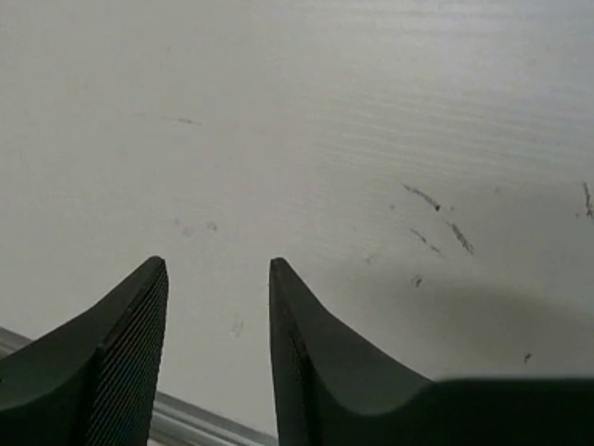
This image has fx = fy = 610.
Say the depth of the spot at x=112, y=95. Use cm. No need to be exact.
Approx. 30 cm
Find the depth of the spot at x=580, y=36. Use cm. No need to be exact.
Approx. 21 cm
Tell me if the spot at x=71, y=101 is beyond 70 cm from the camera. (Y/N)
N
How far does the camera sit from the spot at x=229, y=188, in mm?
Approx. 285 mm
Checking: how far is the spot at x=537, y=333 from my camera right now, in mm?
Approx. 249 mm
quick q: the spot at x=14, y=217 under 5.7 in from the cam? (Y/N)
N
